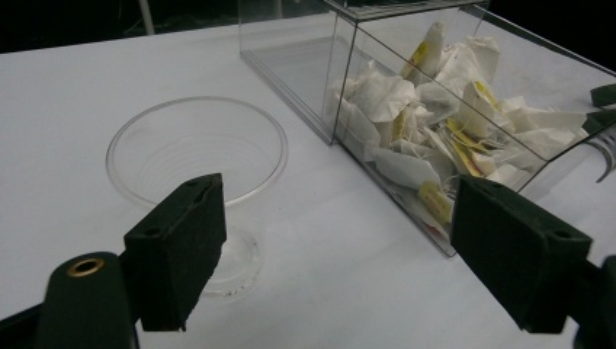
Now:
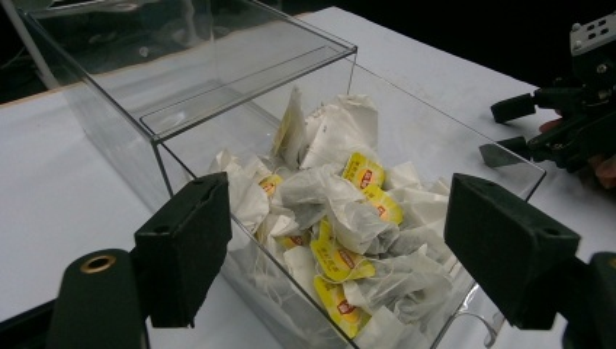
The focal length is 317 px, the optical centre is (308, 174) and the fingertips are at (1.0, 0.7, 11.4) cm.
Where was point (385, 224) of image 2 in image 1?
[506, 121]
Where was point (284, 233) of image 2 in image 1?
[423, 116]
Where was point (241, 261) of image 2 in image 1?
[385, 133]
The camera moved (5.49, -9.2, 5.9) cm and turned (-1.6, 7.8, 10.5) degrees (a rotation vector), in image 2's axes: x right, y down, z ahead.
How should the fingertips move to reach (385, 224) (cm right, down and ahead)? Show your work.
In image 1: (506, 121)
Lens distortion: small
Without the rotation = (506, 121) rotated by (1.6, -7.8, -10.5) degrees = (439, 87)
Shift in y = 87 − 224 = -137 px
Pixels from centre = 87 − 174 = -87 px
Depth = (focal length × move down − pixels from centre × move ahead) ÷ shift = (317 × (-9.2) − (-87) × 5.9) ÷ (-137) = (-2916.4 − (-513.3)) ÷ (-137) = -2403.1 ÷ (-137) = 17.5 cm
Right of the camera = (x − centre x) × depth ÷ focal length = (385 − 308) × 17.5 ÷ 317 = 4.3 cm
Down from the camera = (y − centre y) × depth ÷ focal length = (224 − 174) × 17.5 ÷ 317 = 2.8 cm
From the fingertips = (right, down, depth) − fingertips = (4.3, 2.8, 17.5) − (1.0, 0.7, 11.4) = (3.3, 2.1, 6.1) cm
Would the fingertips close on that exact spot? no
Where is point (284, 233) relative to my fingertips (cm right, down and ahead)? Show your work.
In image 1: (423, 116)
Lens distortion: small
Without the rotation = (423, 116) rotated by (1.6, -7.8, -10.5) degrees = (364, 94)
Shift in y = 94 − 233 = -139 px
Pixels from centre = 94 − 174 = -80 px
Depth = (focal length × move down − pixels from centre × move ahead) ÷ shift = (317 × (-9.2) − (-80) × 5.9) ÷ (-139) = (-2916.4 − (-472)) ÷ (-139) = -2444.4 ÷ (-139) = 17.6 cm
Right of the camera = (x − centre x) × depth ÷ focal length = (284 − 308) × 17.6 ÷ 317 = -1.3 cm
Down from the camera = (y − centre y) × depth ÷ focal length = (233 − 174) × 17.6 ÷ 317 = 3.3 cm
From the fingertips = (right, down, depth) − fingertips = (-1.3, 3.3, 17.6) − (1.0, 0.7, 11.4) = (-2.3, 2.6, 6.2) cm
Would the fingertips close on that exact spot? no
